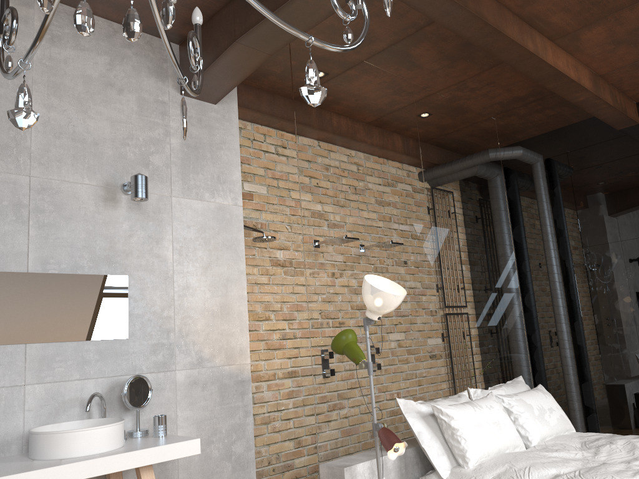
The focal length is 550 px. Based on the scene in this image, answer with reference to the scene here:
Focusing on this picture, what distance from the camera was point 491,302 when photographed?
16.5 feet

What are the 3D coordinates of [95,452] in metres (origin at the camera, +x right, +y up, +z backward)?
(-1.05, -1.00, -2.59)

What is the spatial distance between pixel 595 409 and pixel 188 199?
4.65 meters

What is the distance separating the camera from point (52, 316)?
3015mm

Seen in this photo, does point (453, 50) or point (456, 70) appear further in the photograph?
point (456, 70)

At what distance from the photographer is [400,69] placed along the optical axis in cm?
455

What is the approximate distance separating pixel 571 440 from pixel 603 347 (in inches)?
84.6

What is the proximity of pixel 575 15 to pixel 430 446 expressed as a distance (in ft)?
10.3

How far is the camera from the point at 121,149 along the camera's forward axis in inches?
137

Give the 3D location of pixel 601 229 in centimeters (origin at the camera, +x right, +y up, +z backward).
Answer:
(294, 11, -576)

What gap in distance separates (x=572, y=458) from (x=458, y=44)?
9.86 ft

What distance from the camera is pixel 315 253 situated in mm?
3603

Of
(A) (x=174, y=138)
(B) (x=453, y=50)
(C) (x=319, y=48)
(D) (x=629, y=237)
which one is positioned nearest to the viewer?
(A) (x=174, y=138)

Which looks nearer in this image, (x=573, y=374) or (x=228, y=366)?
(x=228, y=366)

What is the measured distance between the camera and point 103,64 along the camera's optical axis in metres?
3.51

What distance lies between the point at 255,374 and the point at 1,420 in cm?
195

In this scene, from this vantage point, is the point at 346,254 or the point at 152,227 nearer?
the point at 152,227

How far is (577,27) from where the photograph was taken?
410 cm

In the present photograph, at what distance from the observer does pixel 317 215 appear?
368cm

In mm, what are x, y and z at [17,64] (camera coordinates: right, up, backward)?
(-1716, 994, -3141)

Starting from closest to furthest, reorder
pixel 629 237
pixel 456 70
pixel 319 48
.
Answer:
pixel 319 48 → pixel 456 70 → pixel 629 237

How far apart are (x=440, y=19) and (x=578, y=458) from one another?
2.89 metres

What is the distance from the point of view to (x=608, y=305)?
18.6 ft
